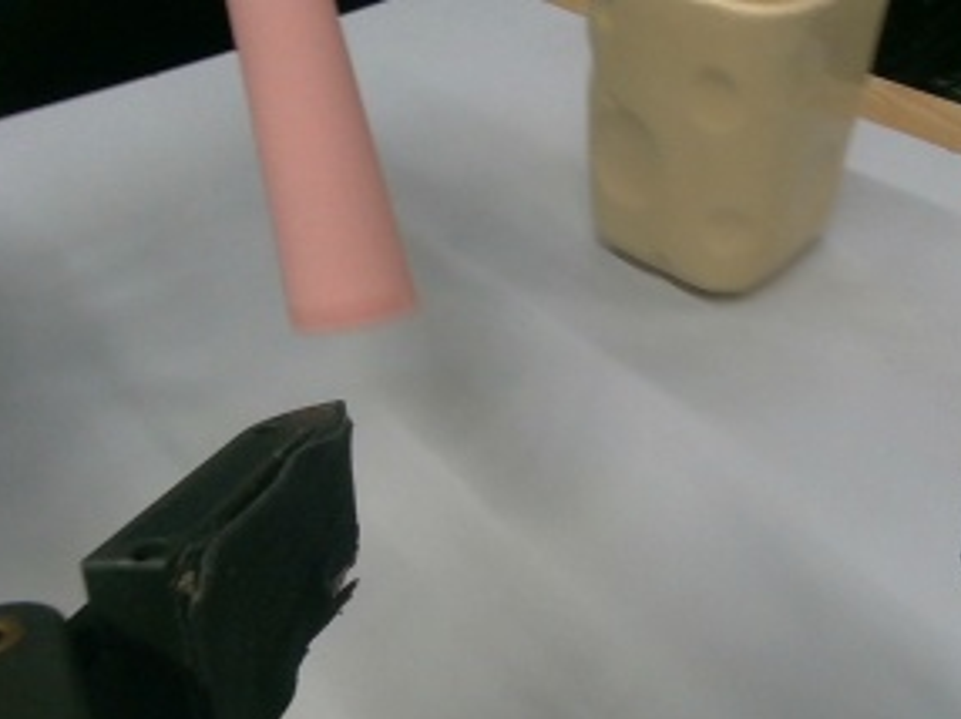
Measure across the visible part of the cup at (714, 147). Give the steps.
Physical size ≈ 9.5 cm
Edges: (589, 147), (845, 147)
Apparent size = 845 - 589 = 256 px
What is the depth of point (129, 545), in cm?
6.2
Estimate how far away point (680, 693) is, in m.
0.186
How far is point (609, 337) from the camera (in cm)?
27.8
